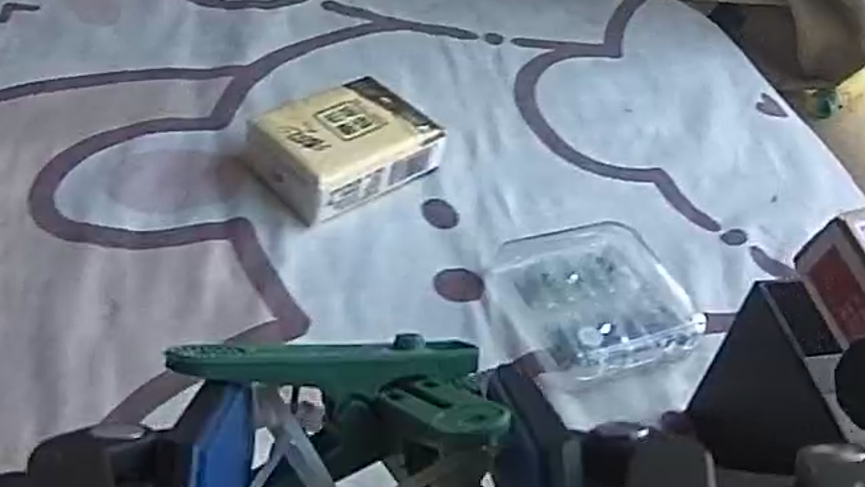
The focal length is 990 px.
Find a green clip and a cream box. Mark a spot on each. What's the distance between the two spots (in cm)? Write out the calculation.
Green clip: at (334, 386), depth ≈ 14.0 cm
Cream box: at (345, 147), depth ≈ 42.4 cm
Offset in the image plane ≈ 3.8 cm
Depth offset = 42.4 - 14.0 = 28.4 cm
Straight-line distance = sqrt(offset in the image plane^2 + depth offset^2) = sqrt(3.8^2 + 28.4^2) = 28.7 cm
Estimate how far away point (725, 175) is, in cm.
48.9
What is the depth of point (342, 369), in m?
0.140
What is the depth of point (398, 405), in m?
0.136
